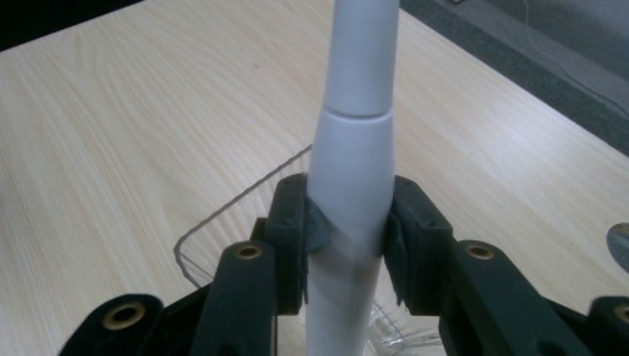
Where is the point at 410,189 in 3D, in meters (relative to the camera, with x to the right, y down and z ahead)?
(0.028, 0.003, 0.093)

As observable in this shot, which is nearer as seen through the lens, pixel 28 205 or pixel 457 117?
pixel 28 205

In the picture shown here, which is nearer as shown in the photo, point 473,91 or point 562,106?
point 473,91

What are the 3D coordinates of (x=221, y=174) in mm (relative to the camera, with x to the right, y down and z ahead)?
(-79, -4, 280)

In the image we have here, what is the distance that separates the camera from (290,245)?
7.3 centimetres

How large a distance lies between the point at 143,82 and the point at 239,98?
0.344 feet

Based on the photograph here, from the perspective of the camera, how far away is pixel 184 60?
0.351m

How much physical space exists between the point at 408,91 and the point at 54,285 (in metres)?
0.348

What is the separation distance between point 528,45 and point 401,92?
1334 mm

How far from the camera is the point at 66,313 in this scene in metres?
0.220

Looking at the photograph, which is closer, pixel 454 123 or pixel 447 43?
pixel 454 123

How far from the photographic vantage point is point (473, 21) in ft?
4.514

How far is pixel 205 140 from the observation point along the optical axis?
298 millimetres

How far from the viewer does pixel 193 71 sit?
0.342 meters

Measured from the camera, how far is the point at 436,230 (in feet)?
0.241

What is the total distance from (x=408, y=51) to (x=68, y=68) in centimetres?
37.3

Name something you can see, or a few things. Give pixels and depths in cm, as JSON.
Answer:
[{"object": "rod", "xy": [356, 111], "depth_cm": 7.6}]

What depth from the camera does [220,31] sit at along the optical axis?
0.377 meters
